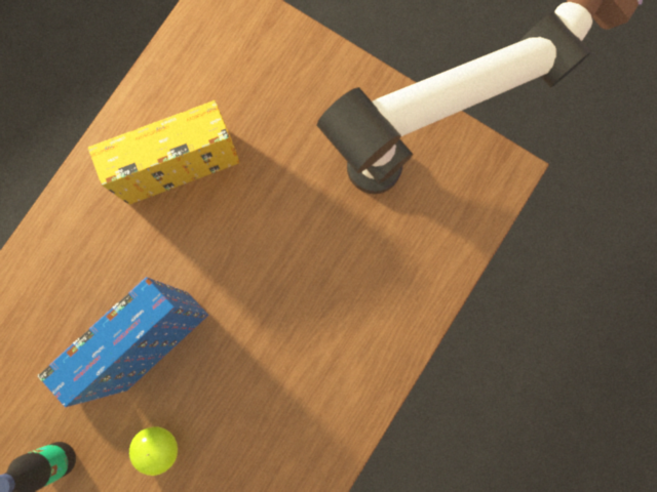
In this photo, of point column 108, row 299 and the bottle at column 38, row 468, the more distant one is point column 108, row 299.
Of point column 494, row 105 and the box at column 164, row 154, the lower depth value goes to the box at column 164, row 154.
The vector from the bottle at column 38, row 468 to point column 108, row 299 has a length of 0.31 m.
